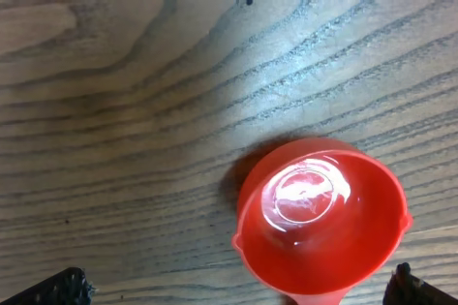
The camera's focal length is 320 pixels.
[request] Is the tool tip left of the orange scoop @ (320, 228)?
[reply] yes
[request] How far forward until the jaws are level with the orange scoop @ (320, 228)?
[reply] around 49 mm
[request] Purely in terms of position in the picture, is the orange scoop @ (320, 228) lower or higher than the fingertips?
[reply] higher
